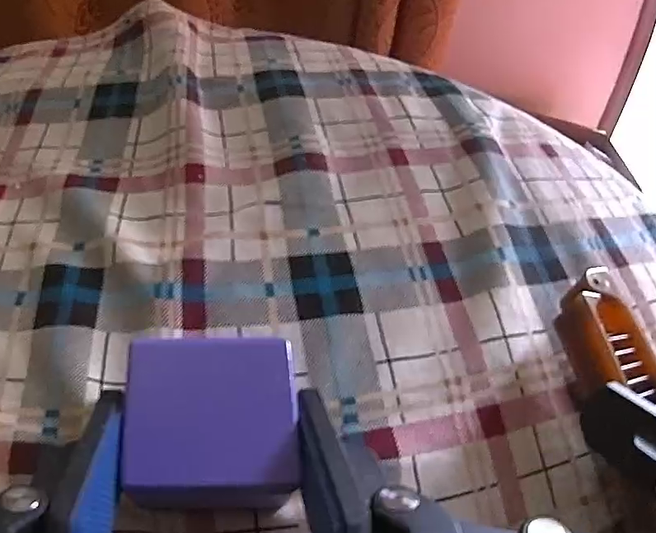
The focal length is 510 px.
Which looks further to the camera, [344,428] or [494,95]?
[494,95]

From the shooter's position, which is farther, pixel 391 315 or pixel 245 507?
pixel 391 315

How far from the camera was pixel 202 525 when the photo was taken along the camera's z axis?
0.105 metres

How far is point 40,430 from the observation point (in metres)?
0.110

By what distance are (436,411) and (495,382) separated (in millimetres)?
22

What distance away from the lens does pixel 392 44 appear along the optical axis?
495 millimetres

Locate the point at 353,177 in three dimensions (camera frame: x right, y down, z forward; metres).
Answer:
(0.010, -0.033, 0.189)

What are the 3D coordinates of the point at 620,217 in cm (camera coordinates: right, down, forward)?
(13.1, -2.1, 19.5)

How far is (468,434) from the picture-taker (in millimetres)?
132

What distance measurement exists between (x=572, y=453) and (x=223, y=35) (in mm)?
246

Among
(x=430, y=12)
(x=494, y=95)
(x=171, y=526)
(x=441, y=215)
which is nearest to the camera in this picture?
(x=171, y=526)

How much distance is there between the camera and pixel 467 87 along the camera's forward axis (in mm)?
245

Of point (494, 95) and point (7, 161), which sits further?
point (494, 95)

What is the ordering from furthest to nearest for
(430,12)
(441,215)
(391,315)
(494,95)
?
(494,95), (430,12), (441,215), (391,315)

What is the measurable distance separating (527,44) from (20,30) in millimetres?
696

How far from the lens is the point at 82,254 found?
0.489 ft

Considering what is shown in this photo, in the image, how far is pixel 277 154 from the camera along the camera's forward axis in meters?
0.190

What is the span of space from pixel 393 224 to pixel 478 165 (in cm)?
5.0

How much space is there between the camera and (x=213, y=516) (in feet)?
0.351

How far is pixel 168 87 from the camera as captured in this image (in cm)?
20.1

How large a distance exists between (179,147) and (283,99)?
0.054 meters

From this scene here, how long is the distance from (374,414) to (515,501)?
4.8 cm

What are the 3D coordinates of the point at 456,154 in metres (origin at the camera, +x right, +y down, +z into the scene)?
(0.055, -0.046, 0.202)
